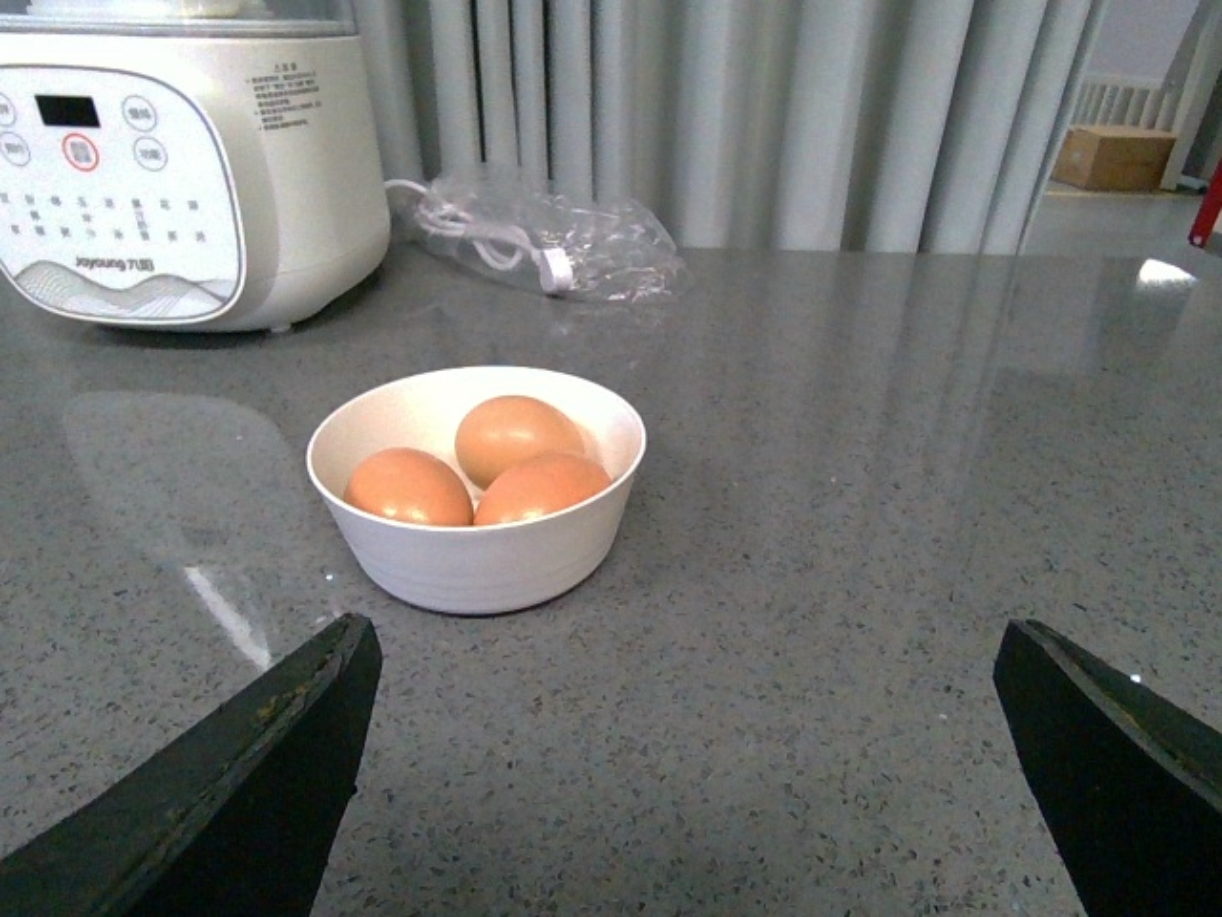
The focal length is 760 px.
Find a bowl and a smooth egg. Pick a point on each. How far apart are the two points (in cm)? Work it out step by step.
Bowl: at (516, 564), depth ≈ 23.7 cm
Smooth egg: at (405, 486), depth ≈ 25.5 cm
Difference in the image plane ≈ 4.6 cm
Depth difference = 25.5 - 23.7 = 1.8 cm
Distance = √(difference in the image plane² + depth difference²) = √(4.6² + 1.8²) = 4.9 cm
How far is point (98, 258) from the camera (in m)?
0.414
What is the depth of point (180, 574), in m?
0.278
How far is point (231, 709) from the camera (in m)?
0.078
